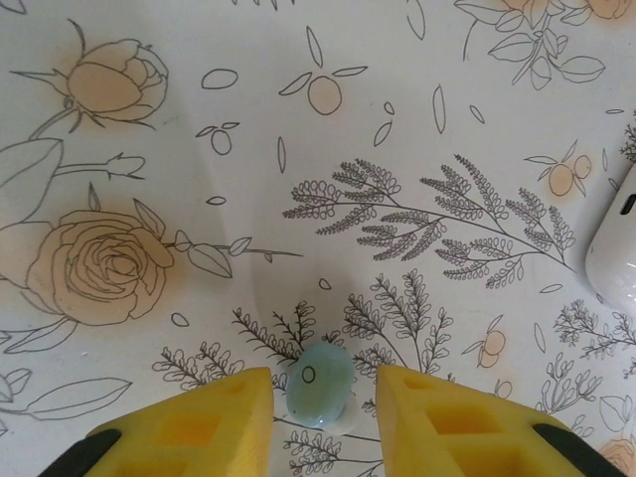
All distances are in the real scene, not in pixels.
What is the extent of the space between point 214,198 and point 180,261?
0.055 feet

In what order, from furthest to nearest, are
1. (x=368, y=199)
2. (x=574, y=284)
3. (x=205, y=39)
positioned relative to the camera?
(x=574, y=284), (x=368, y=199), (x=205, y=39)

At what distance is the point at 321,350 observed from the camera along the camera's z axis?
0.327ft

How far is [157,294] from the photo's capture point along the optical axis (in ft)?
0.30

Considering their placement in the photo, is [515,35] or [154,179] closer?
[154,179]

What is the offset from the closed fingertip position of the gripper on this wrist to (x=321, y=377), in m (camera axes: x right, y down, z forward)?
(-0.001, -0.002, 0.002)

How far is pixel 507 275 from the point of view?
13.0cm

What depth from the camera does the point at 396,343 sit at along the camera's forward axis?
0.12m

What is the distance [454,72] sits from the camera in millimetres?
110

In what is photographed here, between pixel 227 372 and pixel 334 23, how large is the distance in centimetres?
9.2

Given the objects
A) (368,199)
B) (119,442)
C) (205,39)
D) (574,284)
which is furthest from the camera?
(574,284)

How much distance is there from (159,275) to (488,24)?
0.11 meters

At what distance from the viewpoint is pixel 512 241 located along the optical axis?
12.8cm

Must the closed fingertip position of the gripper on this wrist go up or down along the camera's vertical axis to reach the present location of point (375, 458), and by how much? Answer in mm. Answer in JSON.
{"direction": "down", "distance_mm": 34}

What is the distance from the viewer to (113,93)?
0.08m

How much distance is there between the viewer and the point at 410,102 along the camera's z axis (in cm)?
10.6

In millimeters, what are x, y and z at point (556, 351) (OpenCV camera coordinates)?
(89, 43, 145)

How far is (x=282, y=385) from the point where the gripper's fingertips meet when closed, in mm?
18

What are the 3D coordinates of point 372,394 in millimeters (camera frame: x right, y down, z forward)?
(16, 47, 117)

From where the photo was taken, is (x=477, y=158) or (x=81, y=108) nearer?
(x=81, y=108)

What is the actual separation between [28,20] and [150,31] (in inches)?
0.84

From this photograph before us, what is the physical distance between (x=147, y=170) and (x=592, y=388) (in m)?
0.18

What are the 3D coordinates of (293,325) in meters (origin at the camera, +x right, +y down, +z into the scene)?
(-0.007, 0.023, 0.104)

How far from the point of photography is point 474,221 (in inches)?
4.75

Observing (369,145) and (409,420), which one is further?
(369,145)

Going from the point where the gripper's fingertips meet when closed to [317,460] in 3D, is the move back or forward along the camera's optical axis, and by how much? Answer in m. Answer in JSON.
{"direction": "forward", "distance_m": 0.021}

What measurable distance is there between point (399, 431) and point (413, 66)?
0.09 meters
